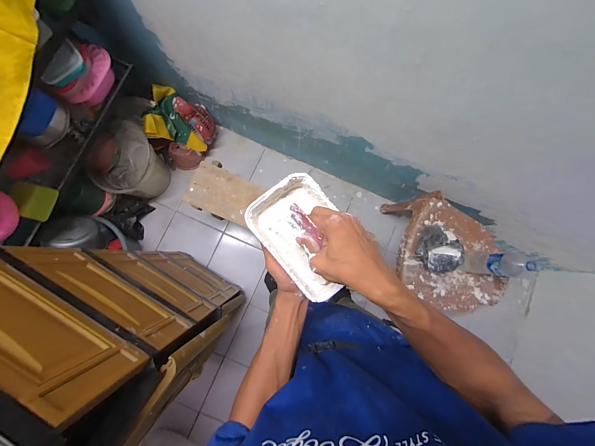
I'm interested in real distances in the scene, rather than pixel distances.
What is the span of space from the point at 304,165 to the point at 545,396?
179.9 centimetres

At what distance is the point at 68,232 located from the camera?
3.284 ft

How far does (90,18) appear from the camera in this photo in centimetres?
83.0

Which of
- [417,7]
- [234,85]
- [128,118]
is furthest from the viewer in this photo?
[128,118]

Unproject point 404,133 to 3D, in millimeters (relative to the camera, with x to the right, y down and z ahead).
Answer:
(367, -308, 868)

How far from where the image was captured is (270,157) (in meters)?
1.444

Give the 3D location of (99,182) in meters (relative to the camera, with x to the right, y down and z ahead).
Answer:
(-0.867, -0.175, 1.109)

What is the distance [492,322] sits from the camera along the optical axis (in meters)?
1.455

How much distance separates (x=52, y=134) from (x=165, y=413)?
125.6 centimetres

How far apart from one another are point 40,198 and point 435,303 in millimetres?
1491

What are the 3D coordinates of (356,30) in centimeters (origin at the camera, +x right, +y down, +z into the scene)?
(13.4, -44.0, 58.0)

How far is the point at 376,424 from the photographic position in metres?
0.285

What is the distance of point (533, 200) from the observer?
3.131ft

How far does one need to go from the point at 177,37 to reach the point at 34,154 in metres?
0.630

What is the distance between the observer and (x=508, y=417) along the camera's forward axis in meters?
0.280

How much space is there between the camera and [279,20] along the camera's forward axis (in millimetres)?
650

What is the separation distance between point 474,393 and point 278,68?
90.5 centimetres

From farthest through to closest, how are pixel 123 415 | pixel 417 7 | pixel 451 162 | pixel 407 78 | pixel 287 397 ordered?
pixel 451 162
pixel 407 78
pixel 417 7
pixel 123 415
pixel 287 397

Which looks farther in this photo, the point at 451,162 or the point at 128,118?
the point at 128,118

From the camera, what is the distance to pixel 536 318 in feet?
4.646

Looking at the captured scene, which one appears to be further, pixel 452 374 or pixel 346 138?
pixel 346 138

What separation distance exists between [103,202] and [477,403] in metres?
1.461

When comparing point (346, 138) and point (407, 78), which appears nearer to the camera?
point (407, 78)
